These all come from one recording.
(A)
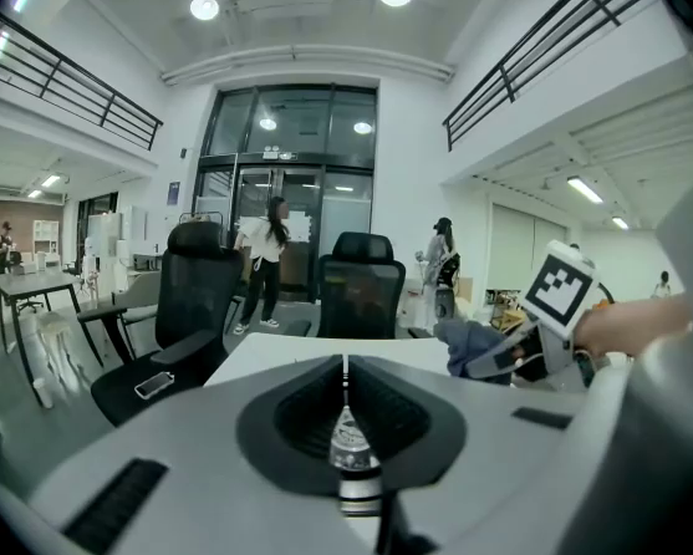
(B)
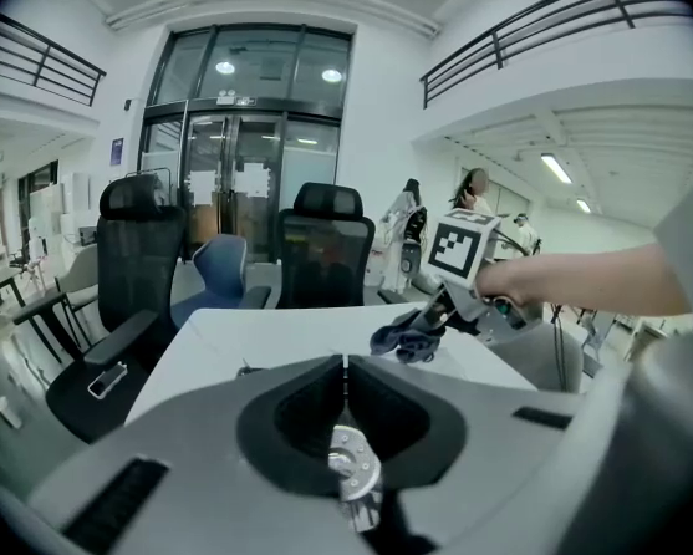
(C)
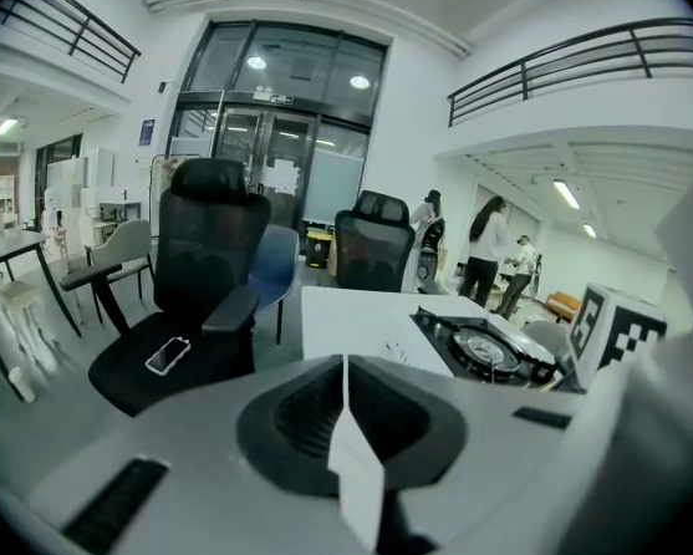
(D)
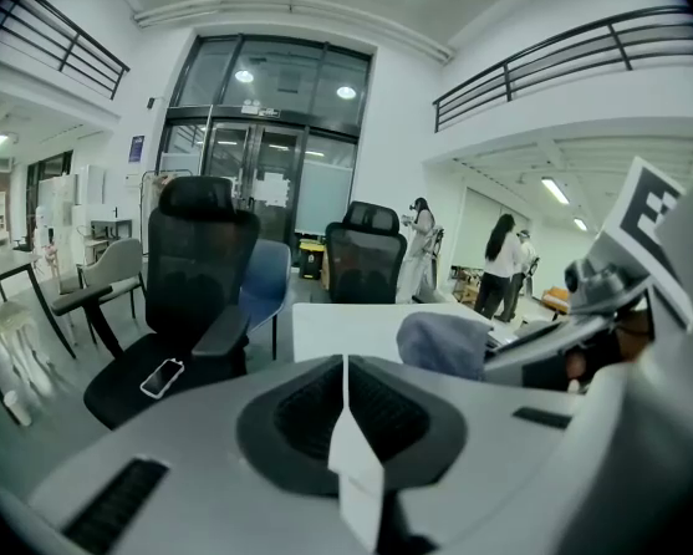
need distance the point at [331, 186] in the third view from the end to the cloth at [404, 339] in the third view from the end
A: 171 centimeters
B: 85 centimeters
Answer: B
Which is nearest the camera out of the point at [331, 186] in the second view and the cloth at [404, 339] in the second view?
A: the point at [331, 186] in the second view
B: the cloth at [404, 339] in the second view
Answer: B
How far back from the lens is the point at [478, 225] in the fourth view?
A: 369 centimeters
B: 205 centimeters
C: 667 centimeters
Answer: A
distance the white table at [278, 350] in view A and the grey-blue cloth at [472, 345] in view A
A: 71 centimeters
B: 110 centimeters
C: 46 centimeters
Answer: C
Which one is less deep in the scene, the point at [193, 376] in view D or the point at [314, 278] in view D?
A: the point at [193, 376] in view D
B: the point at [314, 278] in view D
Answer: A
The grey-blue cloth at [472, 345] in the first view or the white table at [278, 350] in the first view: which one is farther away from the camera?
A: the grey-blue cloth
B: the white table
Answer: B
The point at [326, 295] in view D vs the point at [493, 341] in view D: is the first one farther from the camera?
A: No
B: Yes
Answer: B
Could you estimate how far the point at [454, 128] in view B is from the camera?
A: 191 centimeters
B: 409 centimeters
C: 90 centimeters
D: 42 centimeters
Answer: A
